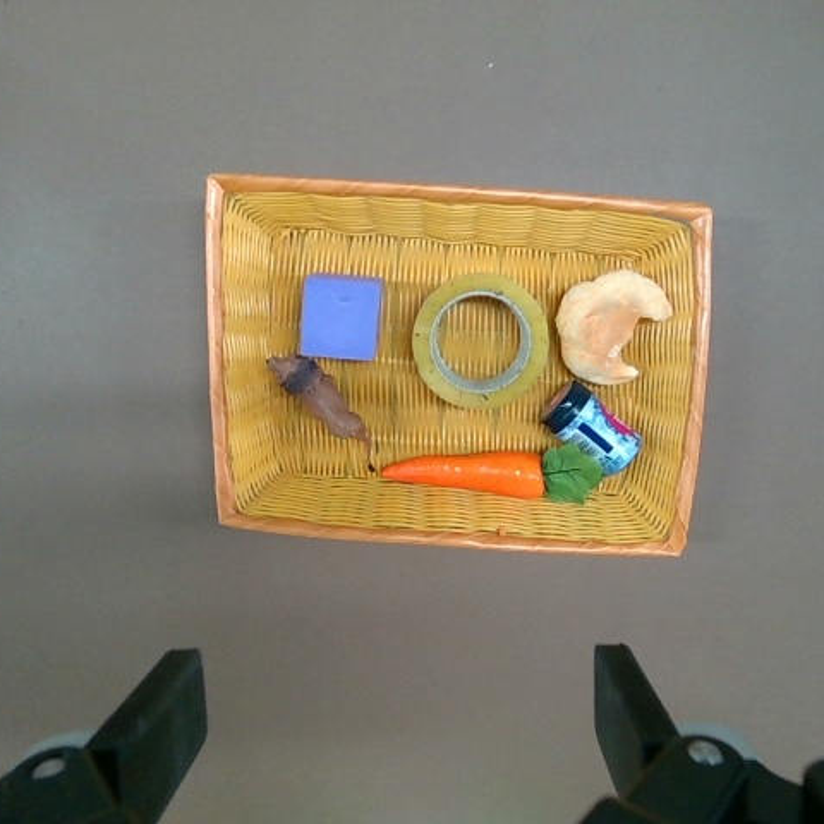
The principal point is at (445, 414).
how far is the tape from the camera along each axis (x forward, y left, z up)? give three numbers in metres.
(0.572, -0.021, 0.018)
